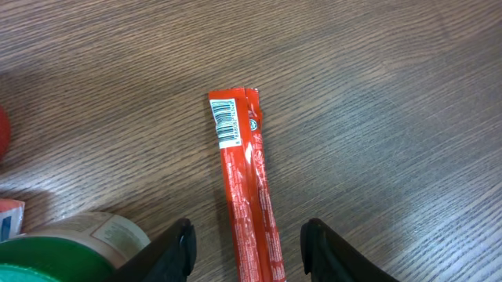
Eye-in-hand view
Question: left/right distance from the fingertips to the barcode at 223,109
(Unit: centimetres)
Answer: 1.7 cm left

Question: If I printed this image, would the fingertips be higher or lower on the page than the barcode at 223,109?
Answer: lower

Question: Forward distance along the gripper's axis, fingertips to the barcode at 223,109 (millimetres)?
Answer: 81 mm

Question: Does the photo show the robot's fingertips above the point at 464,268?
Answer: yes

